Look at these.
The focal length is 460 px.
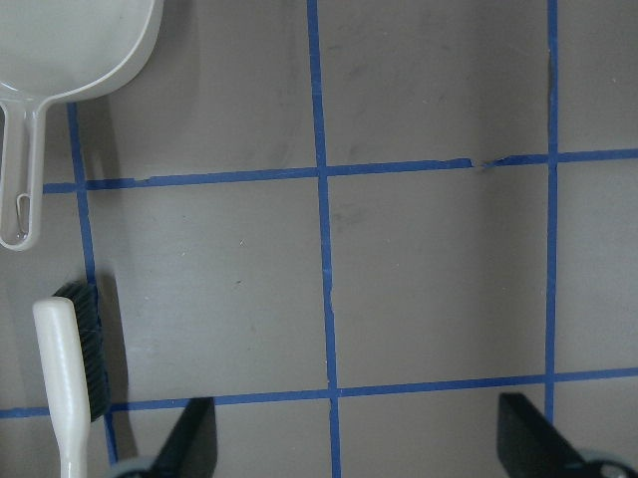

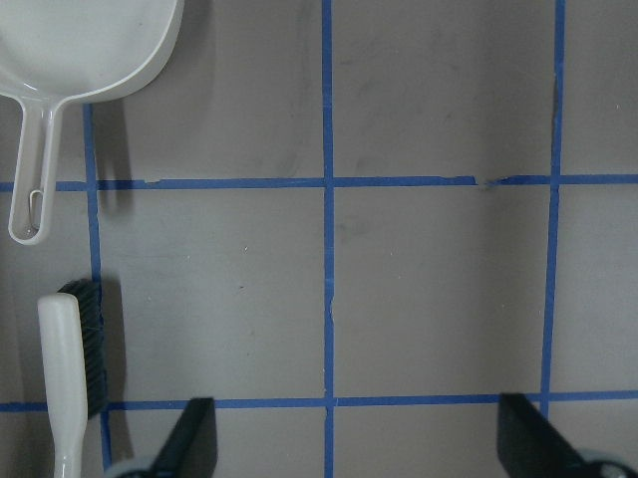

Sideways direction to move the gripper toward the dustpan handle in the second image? Left
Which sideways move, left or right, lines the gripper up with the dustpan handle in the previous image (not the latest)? Left
